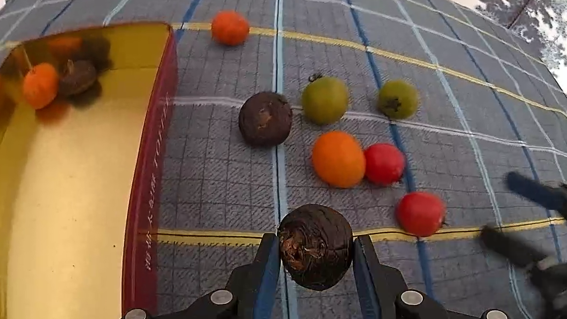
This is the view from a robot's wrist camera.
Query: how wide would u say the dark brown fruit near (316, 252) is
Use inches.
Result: Approx. 1.1 in
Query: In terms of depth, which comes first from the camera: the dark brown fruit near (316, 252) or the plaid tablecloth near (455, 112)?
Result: The dark brown fruit
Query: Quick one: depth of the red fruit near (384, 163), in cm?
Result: Approx. 19.9 cm
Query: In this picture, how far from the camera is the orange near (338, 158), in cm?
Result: Approx. 18.6 cm
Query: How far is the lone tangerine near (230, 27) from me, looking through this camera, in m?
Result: Approx. 0.237 m
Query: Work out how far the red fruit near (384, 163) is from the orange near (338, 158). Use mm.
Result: Approx. 36 mm
